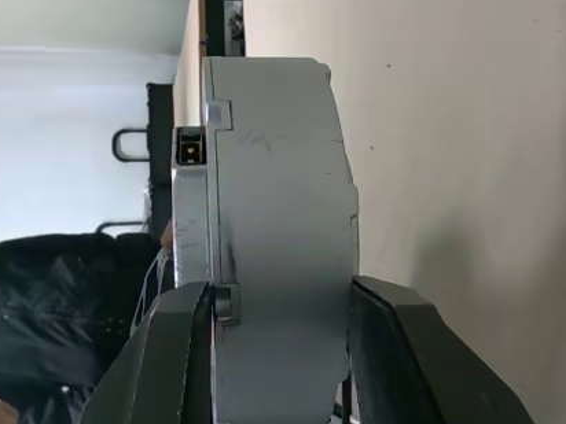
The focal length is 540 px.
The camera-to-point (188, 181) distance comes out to 106 millimetres.
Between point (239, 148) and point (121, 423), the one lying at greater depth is point (239, 148).
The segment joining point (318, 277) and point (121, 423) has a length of 48 millimetres.
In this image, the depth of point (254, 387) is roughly 105 millimetres.
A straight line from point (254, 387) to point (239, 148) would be 47 millimetres long.
